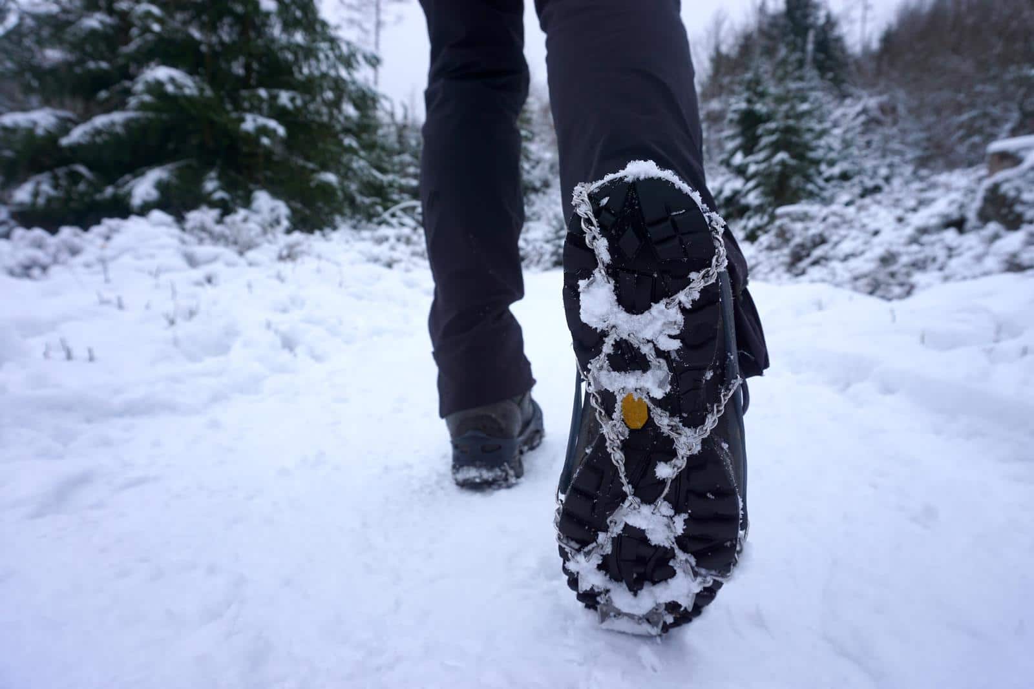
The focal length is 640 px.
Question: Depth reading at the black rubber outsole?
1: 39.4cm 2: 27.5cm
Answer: 1

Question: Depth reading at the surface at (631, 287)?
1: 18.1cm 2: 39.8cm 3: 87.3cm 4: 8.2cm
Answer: 2

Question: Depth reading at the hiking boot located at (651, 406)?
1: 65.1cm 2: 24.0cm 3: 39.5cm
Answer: 3

